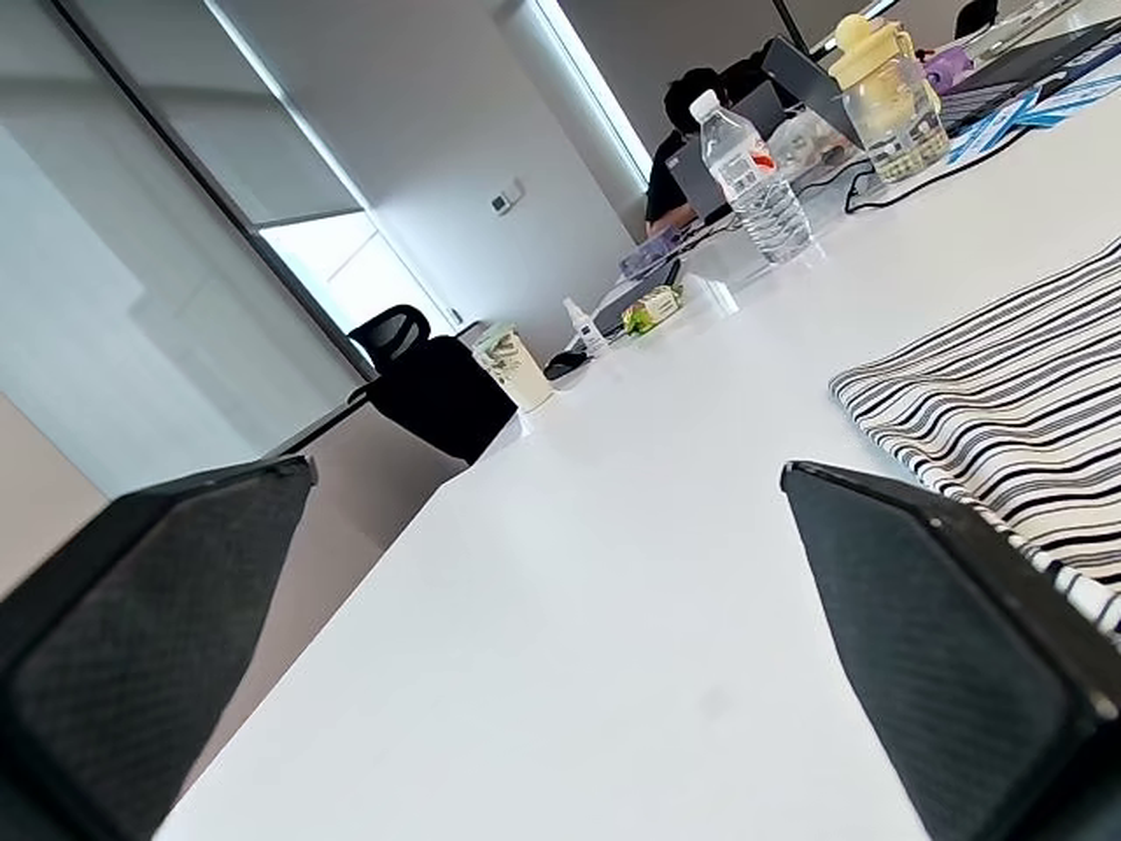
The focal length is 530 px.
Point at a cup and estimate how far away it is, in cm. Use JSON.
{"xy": [500, 351], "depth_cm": 91.3}
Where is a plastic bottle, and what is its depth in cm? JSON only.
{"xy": [761, 197], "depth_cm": 68.2}
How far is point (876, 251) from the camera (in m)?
0.536
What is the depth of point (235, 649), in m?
0.072
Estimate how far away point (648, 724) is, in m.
0.230
